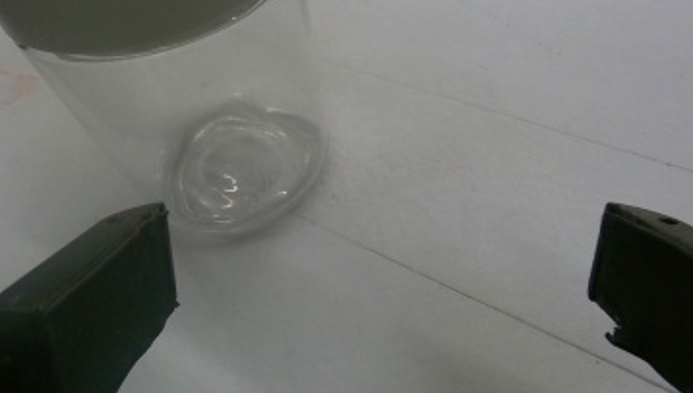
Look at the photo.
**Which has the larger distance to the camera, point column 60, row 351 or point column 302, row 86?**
point column 302, row 86

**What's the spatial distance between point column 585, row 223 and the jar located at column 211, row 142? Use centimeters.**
16.9 centimeters

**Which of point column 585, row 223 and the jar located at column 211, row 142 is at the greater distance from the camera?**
the jar located at column 211, row 142

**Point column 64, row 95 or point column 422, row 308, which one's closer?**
point column 422, row 308

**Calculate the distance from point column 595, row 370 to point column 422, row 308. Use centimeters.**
5.6 centimeters

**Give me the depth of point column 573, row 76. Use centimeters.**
21.0 centimeters

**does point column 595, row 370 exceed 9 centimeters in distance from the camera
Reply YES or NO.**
YES

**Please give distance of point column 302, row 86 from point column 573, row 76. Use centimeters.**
13.8 centimeters

